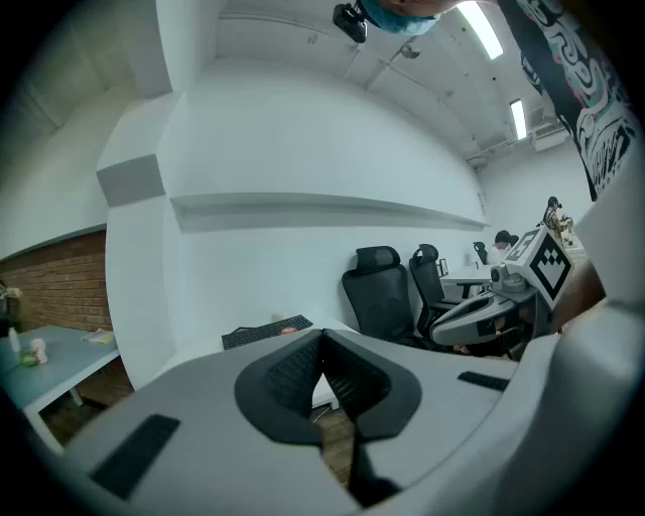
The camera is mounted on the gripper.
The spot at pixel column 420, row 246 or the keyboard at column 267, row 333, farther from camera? The spot at pixel column 420, row 246
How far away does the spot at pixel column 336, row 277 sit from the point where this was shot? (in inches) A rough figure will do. About 41 in
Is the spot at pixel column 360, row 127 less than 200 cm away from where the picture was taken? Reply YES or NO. YES
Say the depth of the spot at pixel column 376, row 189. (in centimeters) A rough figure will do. About 103 cm
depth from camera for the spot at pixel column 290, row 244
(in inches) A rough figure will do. About 37 in
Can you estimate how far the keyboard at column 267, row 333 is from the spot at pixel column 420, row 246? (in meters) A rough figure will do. About 1.31 m
